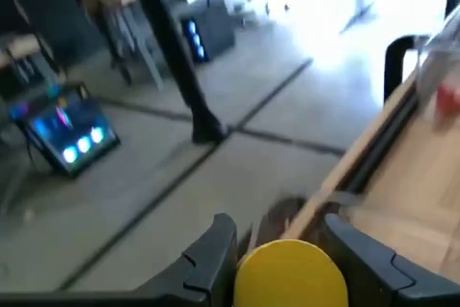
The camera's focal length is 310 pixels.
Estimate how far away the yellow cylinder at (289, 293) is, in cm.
7.4
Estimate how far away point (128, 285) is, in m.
1.40
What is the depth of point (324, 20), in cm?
330.0
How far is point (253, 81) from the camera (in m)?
2.65
